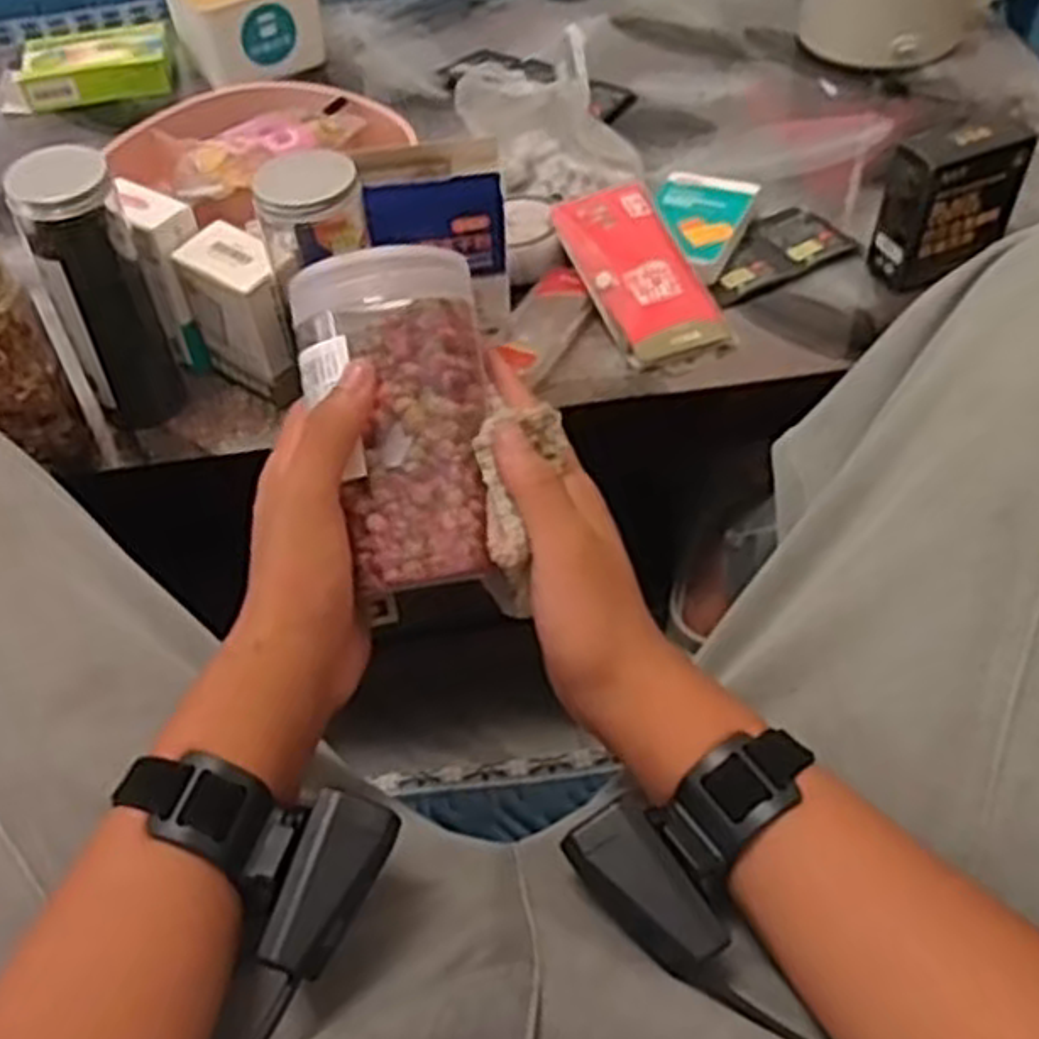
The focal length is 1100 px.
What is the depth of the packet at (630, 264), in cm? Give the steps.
Edge pixels: (591, 193), (686, 357)
Actual span: about 14.1 cm
Span in pixels = sqrt((686 - 591)^2 + (357 - 193)^2) = 190 px
Distance = focal length * actual span / span in pixels = 1100 * 14.1 / 190 = 81.6 cm
